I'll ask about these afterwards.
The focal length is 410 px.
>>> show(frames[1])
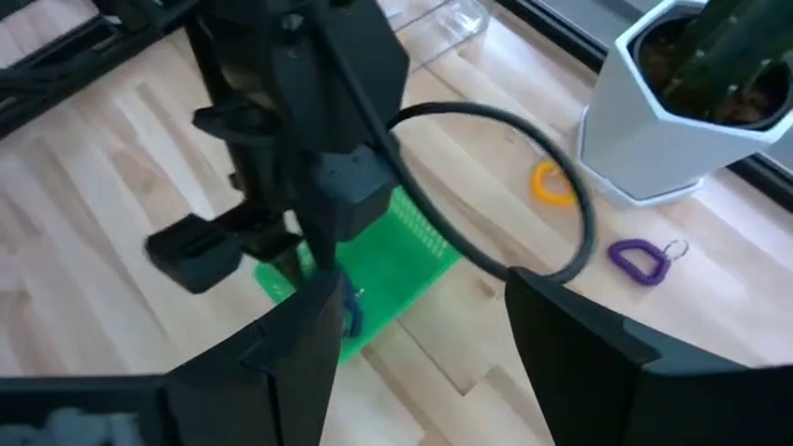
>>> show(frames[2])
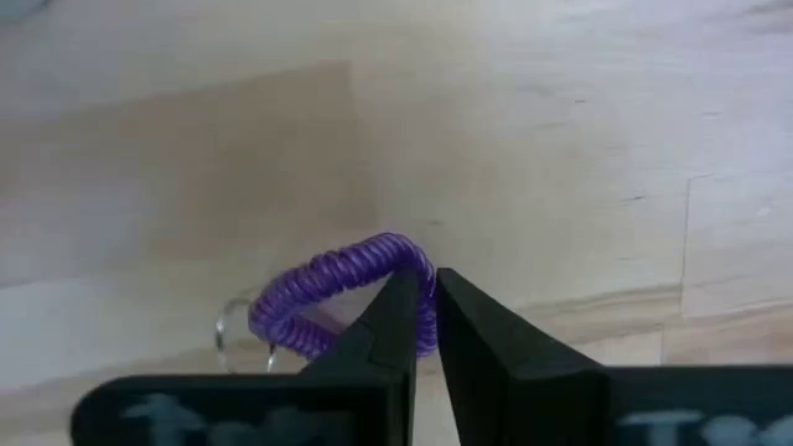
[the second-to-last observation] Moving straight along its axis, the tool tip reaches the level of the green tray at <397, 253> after 27 centimeters.
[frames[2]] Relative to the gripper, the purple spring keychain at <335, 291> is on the left.
